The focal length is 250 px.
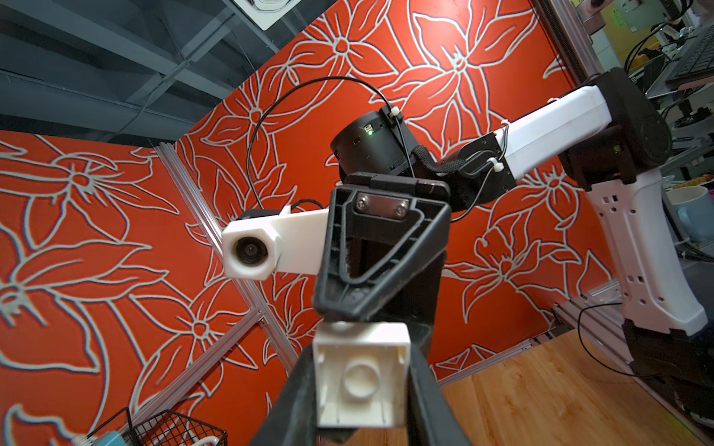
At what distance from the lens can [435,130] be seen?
2.021 ft

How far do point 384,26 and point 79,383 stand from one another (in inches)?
33.43

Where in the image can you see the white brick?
(361, 380)

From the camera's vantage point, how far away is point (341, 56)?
624mm

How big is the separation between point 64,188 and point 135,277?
20.2cm

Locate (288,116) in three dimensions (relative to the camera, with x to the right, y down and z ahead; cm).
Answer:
(-19.7, -25.2, 67.6)

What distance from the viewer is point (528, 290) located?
640mm

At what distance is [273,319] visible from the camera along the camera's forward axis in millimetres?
778

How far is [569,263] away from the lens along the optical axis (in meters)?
0.62

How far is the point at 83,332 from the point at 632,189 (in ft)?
2.72

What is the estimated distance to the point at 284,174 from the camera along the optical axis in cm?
70.3

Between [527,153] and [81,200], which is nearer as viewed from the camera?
[527,153]

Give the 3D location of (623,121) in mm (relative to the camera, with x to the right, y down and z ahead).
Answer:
(314, -106, 298)

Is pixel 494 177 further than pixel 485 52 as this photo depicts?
No

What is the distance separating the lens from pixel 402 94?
0.62 m

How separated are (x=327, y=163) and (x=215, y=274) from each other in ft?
1.39

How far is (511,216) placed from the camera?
0.62 metres

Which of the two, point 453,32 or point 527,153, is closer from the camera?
point 527,153
